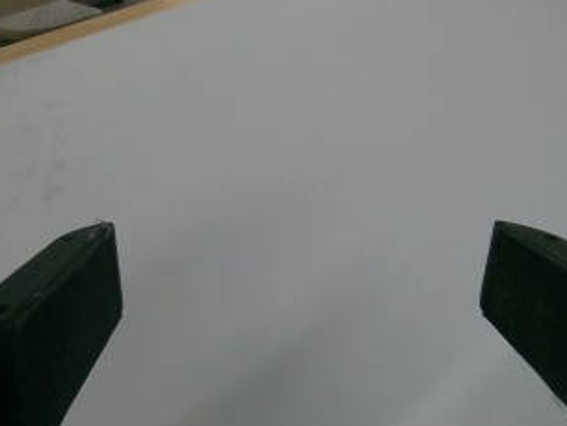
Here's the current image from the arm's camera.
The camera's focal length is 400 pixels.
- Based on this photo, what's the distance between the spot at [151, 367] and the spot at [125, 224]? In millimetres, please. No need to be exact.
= 78
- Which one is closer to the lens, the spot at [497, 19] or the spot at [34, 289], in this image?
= spot at [34, 289]
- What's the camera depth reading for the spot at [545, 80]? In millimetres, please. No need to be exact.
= 268
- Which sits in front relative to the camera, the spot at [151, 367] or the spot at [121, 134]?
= spot at [151, 367]
